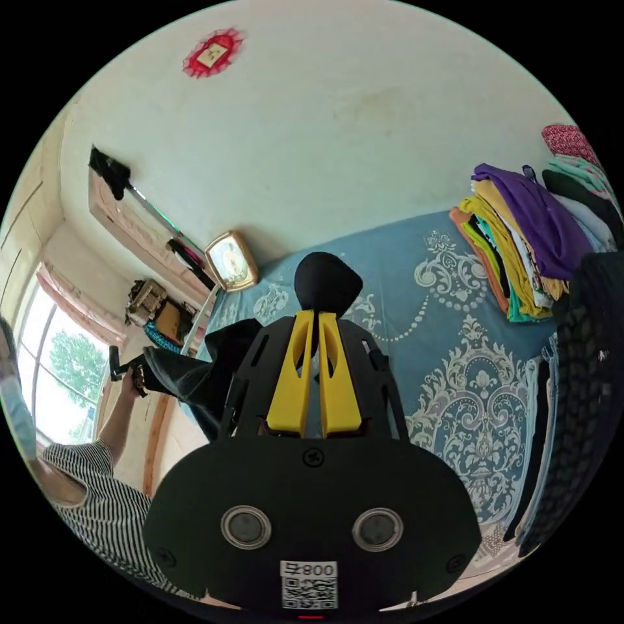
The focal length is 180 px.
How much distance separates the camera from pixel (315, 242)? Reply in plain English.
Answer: Pixel (315, 242) sits 103.2 cm from the camera.
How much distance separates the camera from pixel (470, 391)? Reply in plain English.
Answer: Pixel (470, 391) sits 33.8 cm from the camera.
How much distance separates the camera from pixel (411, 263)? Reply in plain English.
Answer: Pixel (411, 263) sits 62.8 cm from the camera.
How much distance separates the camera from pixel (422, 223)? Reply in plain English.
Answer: Pixel (422, 223) sits 68.8 cm from the camera.
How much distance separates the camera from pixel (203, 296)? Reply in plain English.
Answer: Pixel (203, 296) sits 226.8 cm from the camera.
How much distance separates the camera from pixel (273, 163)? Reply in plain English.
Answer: Pixel (273, 163) sits 66.6 cm from the camera.
